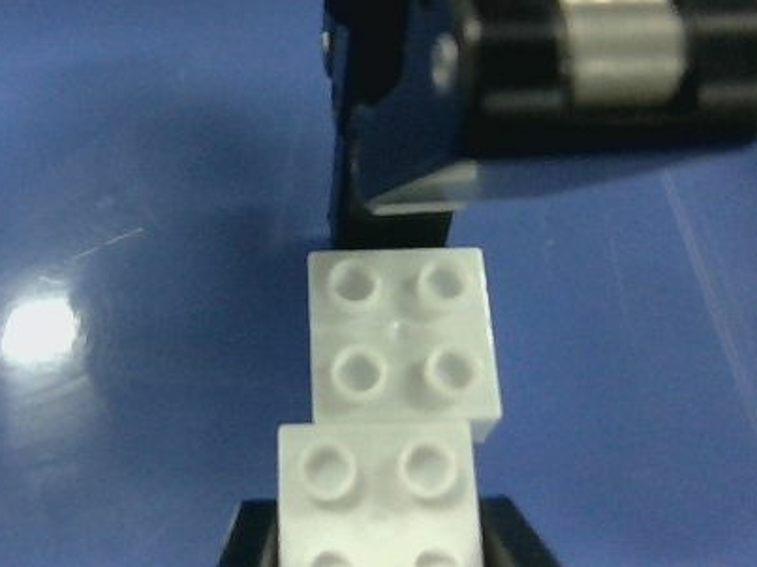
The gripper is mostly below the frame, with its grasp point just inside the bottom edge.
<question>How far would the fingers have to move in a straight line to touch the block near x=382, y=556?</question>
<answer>27 mm.</answer>
